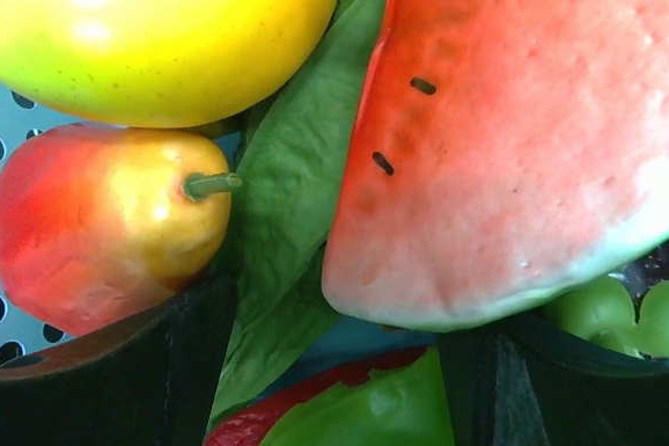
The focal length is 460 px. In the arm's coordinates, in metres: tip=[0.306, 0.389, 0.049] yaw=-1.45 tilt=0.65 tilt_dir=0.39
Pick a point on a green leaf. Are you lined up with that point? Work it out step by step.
Green leaf: pixel (292, 165)
Going straight down, the gripper lands at: (333, 278)
Offset right in the picture ≈ -0.004 m
Offset up in the picture ≈ 0.040 m
Picture right, in the arm's axes = (cos(yaw), sin(yaw)) = (cos(-1.45), sin(-1.45)) = (0.121, -0.993)
Picture up, in the arm's axes = (-sin(yaw), cos(yaw)) = (0.993, 0.121)
Move = offset right · picture right + offset up · picture up = -0.004 · (0.121, -0.993) + 0.040 · (0.993, 0.121) = (0.039, 0.009) m
New position = tip + move = (0.306, 0.389) + (0.039, 0.009) = (0.345, 0.398) m
Distance to move = √(0.039² + 0.009²) = 0.040 m
Lined up (within 0.02 m)? 0.040 ≥ 0.02, so no
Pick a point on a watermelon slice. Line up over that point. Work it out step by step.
Watermelon slice: pixel (541, 129)
Going straight down, the gripper lands at: (333, 278)
Offset right in the picture ≈ 0.047 m
Offset up in the picture ≈ 0.051 m
Picture right, in the arm's axes = (cos(yaw), sin(yaw)) = (cos(-1.45), sin(-1.45)) = (0.121, -0.993)
Picture up, in the arm's axes = (-sin(yaw), cos(yaw)) = (0.993, 0.121)
Move = offset right · picture right + offset up · picture up = 0.047 · (0.121, -0.993) + 0.051 · (0.993, 0.121) = (0.056, -0.040) m
New position = tip + move = (0.306, 0.389) + (0.056, -0.040) = (0.362, 0.349) m
Distance to move = √(0.056² + (-0.040)²) = 0.069 m
Lined up already (within 0.02 m)? 0.069 ≥ 0.02, so no
